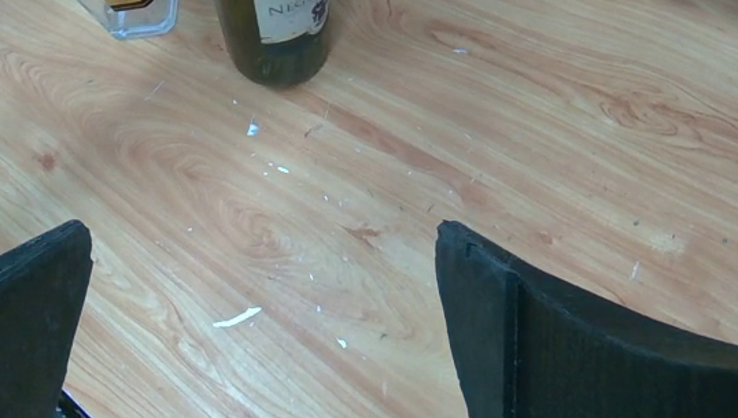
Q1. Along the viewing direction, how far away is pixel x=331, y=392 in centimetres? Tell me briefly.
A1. Relative to the camera, pixel x=331, y=392 sits at a depth of 37.1cm.

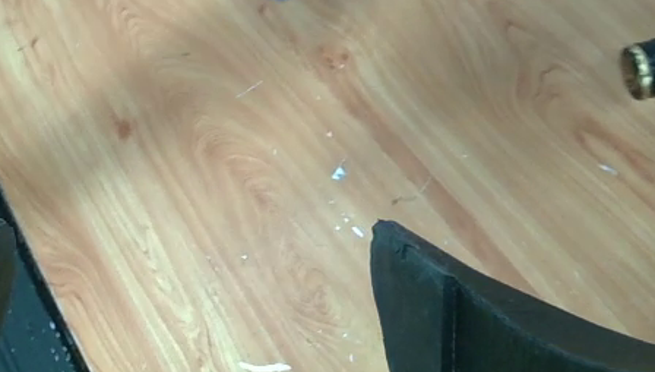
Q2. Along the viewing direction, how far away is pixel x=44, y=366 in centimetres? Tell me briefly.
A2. Relative to the camera, pixel x=44, y=366 sits at a depth of 43.9cm.

